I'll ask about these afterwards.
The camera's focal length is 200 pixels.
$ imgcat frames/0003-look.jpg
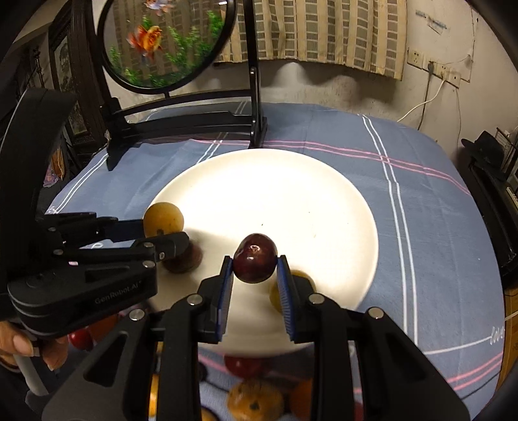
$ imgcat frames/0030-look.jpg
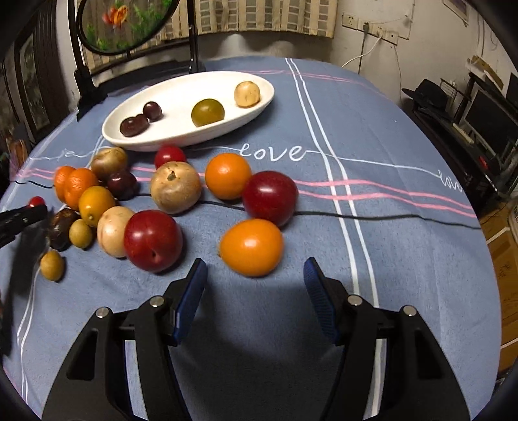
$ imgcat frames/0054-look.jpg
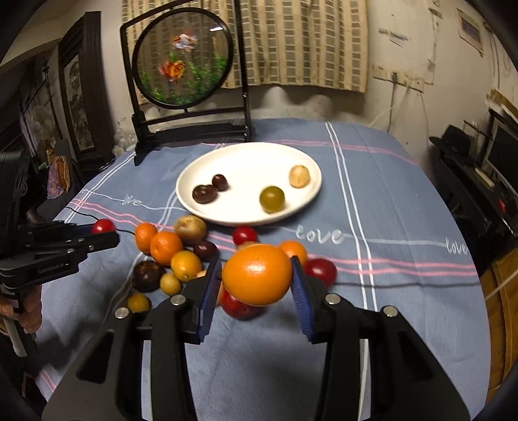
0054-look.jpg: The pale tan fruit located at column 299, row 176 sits 32.5 cm from the camera.
